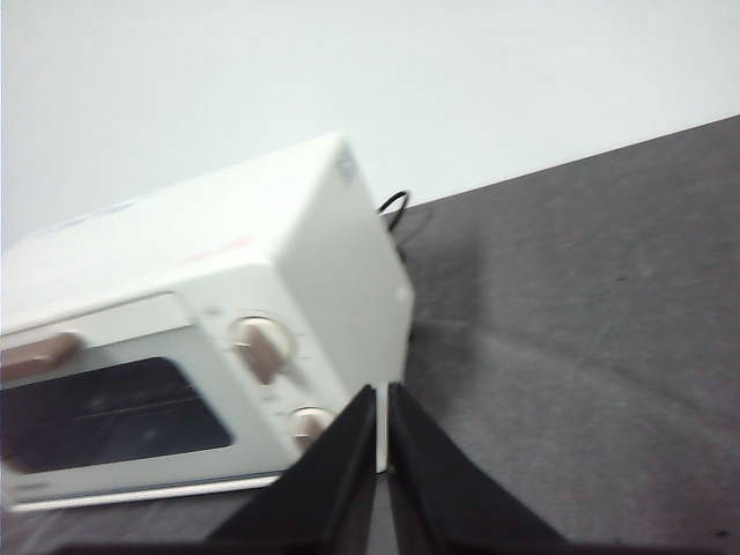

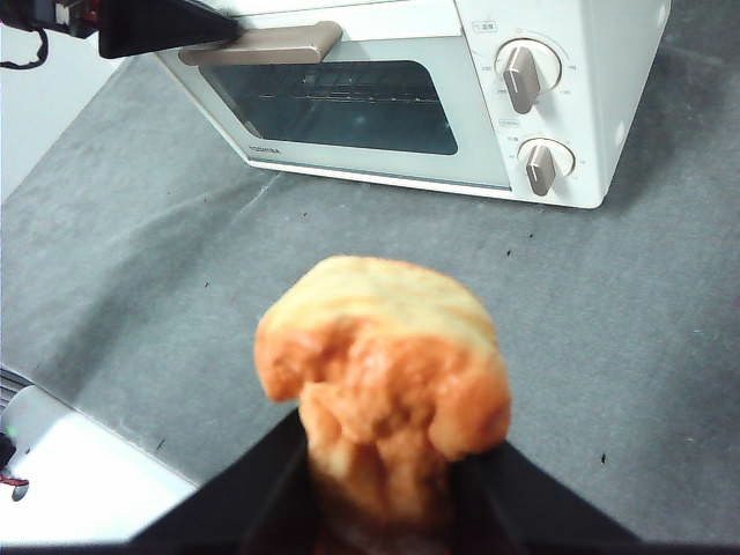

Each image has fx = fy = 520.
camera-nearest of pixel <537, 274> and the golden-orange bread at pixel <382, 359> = the golden-orange bread at pixel <382, 359>
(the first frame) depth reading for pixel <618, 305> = 17.3 in
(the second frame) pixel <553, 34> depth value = 10.3 in
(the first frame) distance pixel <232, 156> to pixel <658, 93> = 22.3 in
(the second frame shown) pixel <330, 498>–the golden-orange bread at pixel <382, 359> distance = 1.0 in
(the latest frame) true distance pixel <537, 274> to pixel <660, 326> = 3.5 in
